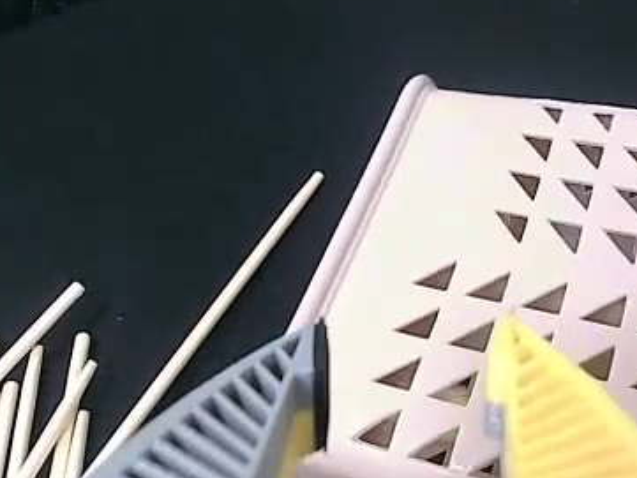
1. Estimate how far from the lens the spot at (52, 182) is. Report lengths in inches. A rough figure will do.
14 inches.
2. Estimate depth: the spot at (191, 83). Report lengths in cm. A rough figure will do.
38 centimeters.
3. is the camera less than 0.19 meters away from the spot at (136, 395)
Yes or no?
No.
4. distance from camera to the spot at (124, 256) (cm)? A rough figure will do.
33 centimeters.
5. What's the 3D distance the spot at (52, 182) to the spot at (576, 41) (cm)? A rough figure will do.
24 centimeters.
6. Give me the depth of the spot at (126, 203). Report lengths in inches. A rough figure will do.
14 inches.
